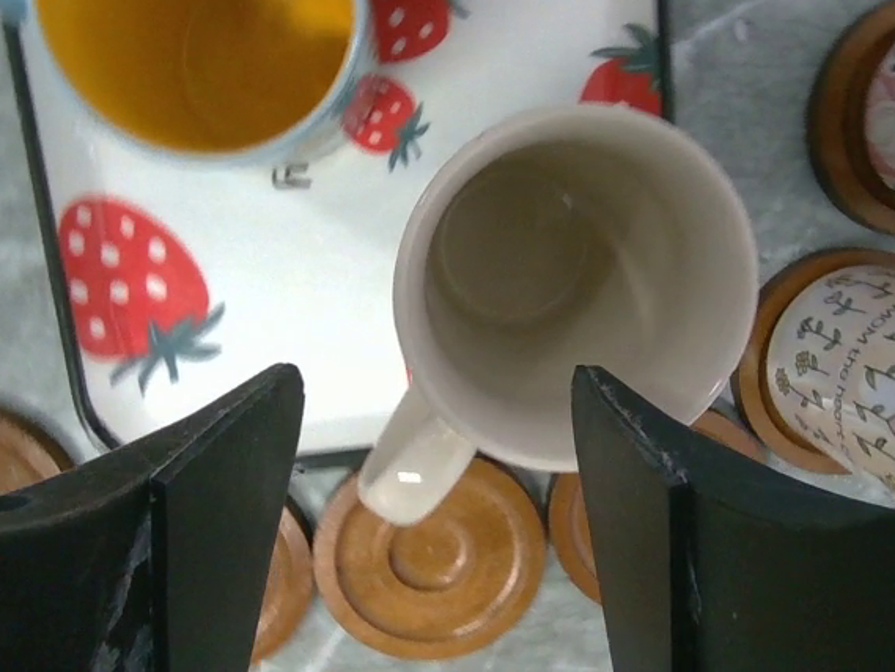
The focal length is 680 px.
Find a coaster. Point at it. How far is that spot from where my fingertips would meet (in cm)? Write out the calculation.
Where the fingertips would meet: at (435, 377), depth ~ 14.9 cm
Coaster: at (428, 586), depth ~ 32.8 cm
Ahead = object depth - fingertip depth = 32.8 - 14.9 = 17.9 cm
Right of the fingertips ~ -1.1 cm
Down from the fingertips ~ 12.4 cm
Distance = sqrt(ahead**2 + right**2 + down**2) = sqrt(17.9**2 + (-1.1)**2 + 12.4**2) = 21.8 cm
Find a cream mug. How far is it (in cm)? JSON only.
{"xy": [576, 262], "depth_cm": 29.8}
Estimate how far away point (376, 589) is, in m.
0.325
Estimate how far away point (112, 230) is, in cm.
29.4
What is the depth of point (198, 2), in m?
0.262
